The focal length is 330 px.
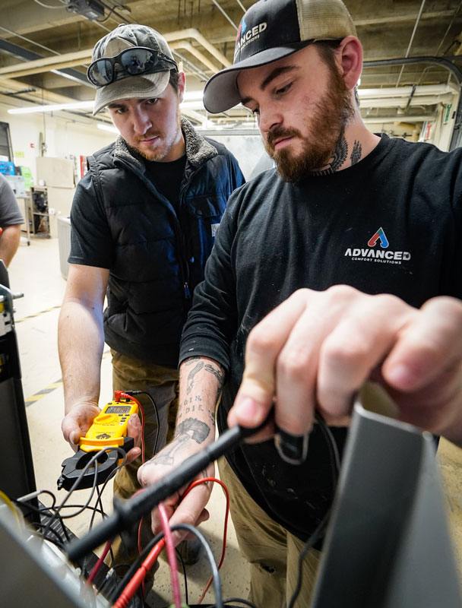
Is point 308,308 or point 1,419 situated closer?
point 308,308

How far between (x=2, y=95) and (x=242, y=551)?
9.85m

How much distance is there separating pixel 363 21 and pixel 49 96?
6.65m

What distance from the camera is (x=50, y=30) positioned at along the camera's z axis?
470 cm

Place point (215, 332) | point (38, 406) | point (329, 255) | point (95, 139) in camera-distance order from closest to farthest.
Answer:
1. point (329, 255)
2. point (215, 332)
3. point (38, 406)
4. point (95, 139)

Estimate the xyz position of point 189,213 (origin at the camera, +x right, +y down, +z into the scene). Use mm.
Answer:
(-147, -319, 1163)

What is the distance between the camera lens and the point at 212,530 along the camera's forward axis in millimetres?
1464

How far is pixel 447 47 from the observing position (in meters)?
4.07

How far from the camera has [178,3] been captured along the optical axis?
3.67 m

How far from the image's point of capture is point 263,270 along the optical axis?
2.49 ft

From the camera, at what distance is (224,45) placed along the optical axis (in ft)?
15.0

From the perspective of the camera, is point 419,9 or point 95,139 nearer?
point 419,9

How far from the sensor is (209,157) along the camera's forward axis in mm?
1186

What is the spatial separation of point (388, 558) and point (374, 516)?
0.09 ft

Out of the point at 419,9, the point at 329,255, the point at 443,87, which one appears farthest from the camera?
the point at 443,87

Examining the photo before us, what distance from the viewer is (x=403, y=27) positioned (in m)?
3.84

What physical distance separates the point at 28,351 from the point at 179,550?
2.26m

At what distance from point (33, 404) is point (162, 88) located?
2.10 m

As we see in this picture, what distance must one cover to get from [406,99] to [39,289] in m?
5.98

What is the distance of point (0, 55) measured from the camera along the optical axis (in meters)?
5.66

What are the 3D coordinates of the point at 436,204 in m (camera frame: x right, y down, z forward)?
(0.39, -0.19, 0.62)

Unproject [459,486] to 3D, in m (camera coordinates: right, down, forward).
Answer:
(1.17, 0.94, 1.68)

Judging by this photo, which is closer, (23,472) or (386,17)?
(23,472)
